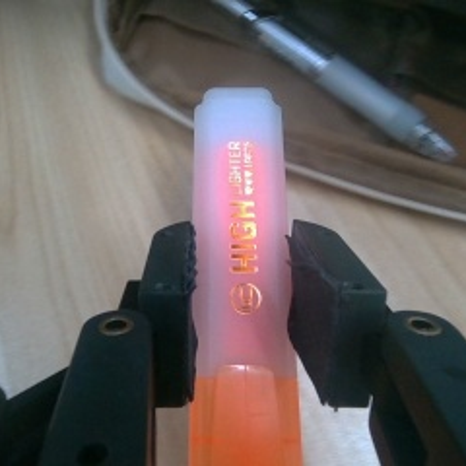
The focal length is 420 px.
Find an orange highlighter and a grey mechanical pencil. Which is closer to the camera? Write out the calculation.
Orange highlighter: pixel (243, 422), depth ≈ 7.6 cm
Grey mechanical pencil: pixel (358, 92), depth ≈ 15.3 cm
Depths: 7.6 < 15.3
Answer: orange highlighter
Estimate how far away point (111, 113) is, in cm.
17.1
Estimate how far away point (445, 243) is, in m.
0.143
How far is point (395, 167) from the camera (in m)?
0.147
